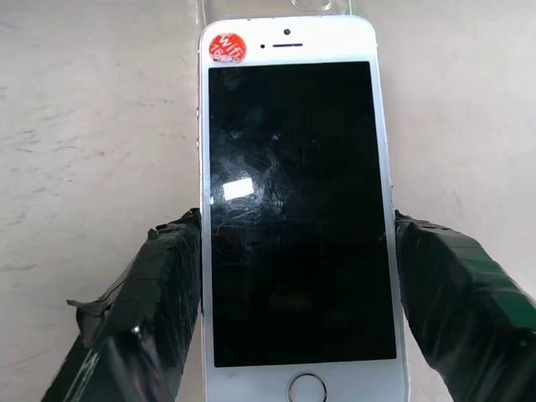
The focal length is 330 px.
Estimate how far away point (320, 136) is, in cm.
9.6
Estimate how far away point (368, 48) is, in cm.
10.0
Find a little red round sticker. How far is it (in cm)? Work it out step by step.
Position in the image: (228, 46)
Opposite edges: (209, 47), (245, 47)
Size in pixels = 245 - 209 = 36 px
Real size: about 1.1 cm
Distance = focal length * real size / size in pixels = 330 * 1.1 / 36 = 10.1 cm
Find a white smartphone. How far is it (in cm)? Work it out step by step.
Position in the image: (302, 307)
Opposite edges: (202, 213), (392, 208)
Size in pixels = sqrt((392 - 202)^2 + (213 - 208)^2) = 190 px
Real size: about 5.4 cm
Distance = focal length * real size / size in pixels = 330 * 5.4 / 190 = 9.4 cm
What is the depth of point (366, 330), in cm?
8.7
